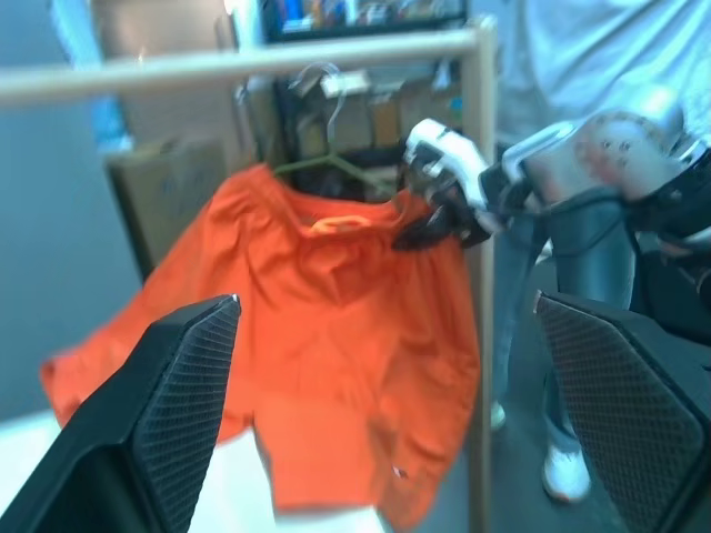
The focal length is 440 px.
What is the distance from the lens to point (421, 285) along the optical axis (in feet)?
1.527

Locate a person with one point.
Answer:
[534, 66]

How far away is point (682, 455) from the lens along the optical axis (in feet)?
0.202

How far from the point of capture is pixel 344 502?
30.2cm

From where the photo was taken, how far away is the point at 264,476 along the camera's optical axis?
33.0 centimetres

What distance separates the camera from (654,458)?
66 millimetres

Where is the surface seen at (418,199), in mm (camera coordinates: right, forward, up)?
(60, 425, 66)

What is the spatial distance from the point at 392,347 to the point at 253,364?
142 millimetres

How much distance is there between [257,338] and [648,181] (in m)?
0.368

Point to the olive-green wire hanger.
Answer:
[332, 158]

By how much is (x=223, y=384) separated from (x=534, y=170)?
0.333m

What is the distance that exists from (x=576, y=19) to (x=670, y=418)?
2.848 ft

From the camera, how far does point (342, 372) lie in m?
0.425

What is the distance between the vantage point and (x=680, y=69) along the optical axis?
67.9 cm

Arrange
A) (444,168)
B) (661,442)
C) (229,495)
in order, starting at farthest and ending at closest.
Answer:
(444,168)
(229,495)
(661,442)

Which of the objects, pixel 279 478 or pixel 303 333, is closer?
pixel 279 478

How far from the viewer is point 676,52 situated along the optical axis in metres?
0.672

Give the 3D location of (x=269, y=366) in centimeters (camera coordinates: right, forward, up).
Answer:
(-8.6, 43.5, -9.9)

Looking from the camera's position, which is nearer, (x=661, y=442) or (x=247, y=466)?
(x=661, y=442)
